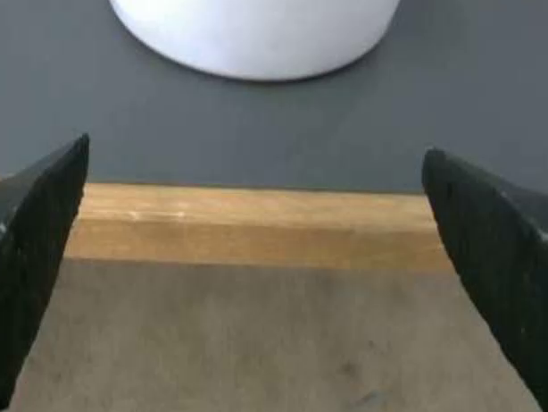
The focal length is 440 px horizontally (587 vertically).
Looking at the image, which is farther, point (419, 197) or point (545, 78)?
point (545, 78)

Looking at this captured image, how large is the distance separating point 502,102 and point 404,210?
0.09 metres

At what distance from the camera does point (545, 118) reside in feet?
0.80

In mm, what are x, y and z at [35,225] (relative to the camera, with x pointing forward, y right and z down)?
(93, -54, 3)

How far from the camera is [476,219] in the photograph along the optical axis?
0.11 m

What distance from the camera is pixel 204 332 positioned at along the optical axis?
94.1cm

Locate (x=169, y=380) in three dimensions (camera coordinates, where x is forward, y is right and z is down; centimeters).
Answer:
(87.3, -21.3, 26.2)

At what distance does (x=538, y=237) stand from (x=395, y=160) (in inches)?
4.78

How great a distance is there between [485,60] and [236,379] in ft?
2.41

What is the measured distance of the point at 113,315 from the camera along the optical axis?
0.93m

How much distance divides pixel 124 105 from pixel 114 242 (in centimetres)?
5.6

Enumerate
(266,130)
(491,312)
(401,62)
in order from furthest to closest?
(401,62), (266,130), (491,312)

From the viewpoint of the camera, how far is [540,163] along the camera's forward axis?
0.734 feet

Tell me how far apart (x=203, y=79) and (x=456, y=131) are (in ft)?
0.43

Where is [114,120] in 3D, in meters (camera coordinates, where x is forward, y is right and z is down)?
(0.200, -0.077, -0.031)

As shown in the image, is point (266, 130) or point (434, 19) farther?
point (434, 19)

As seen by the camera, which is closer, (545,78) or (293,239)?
(293,239)

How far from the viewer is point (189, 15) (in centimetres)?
19.8

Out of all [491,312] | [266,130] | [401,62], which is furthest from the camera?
[401,62]

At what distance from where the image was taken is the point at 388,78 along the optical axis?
0.25m

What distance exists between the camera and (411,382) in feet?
3.09

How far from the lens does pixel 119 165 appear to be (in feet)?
0.61
